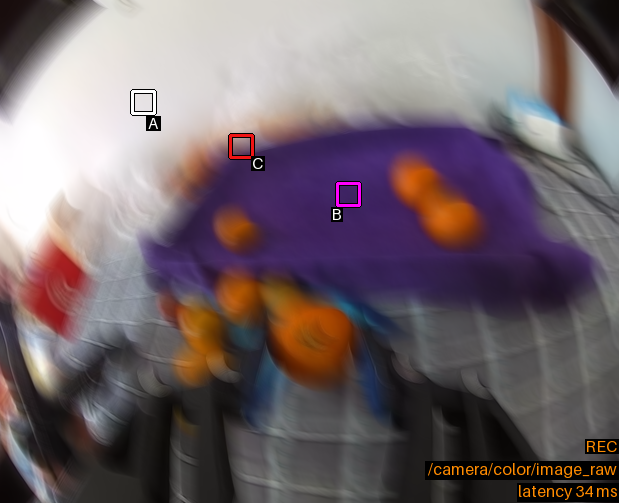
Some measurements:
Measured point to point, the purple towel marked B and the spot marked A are 0.522 meters apart.
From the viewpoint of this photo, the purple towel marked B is 0.221 meters away.
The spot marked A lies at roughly 0.338 meters from the camera.
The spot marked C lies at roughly 0.304 meters from the camera.
